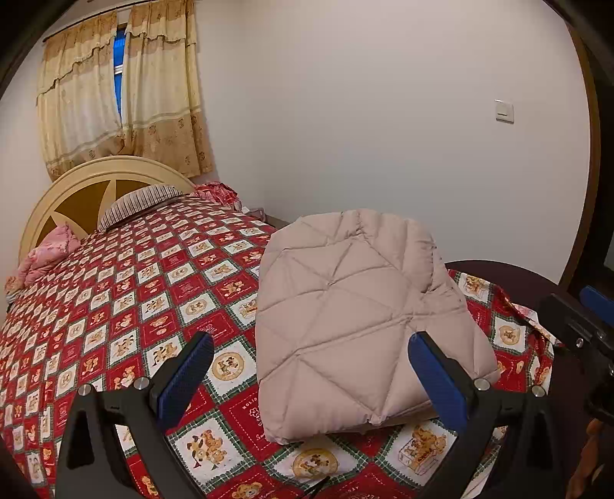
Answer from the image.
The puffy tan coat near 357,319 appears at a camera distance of two hundred fifty millimetres.
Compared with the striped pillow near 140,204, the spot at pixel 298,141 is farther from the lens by three hundred twenty-four millimetres.
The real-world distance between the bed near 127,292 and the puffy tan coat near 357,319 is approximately six hundred fifty-eight millimetres.
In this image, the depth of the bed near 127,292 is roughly five hundred forty-nine millimetres.
